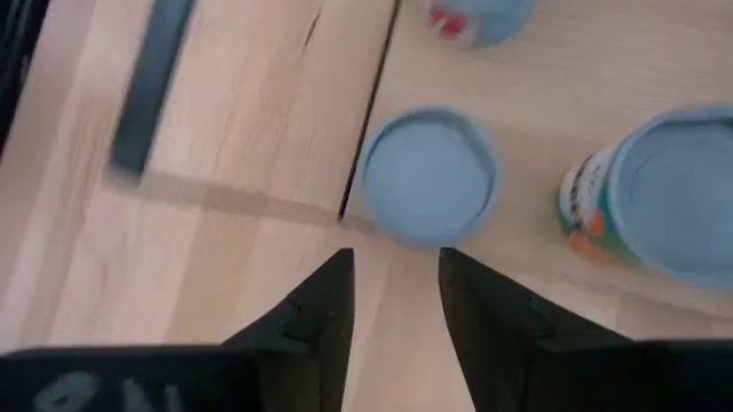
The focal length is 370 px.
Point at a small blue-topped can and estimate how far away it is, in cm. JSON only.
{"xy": [430, 176], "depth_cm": 16.1}
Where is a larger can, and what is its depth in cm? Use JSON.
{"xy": [670, 189], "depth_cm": 12.5}
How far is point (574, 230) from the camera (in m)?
0.17
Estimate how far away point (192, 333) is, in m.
0.25
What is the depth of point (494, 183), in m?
0.15
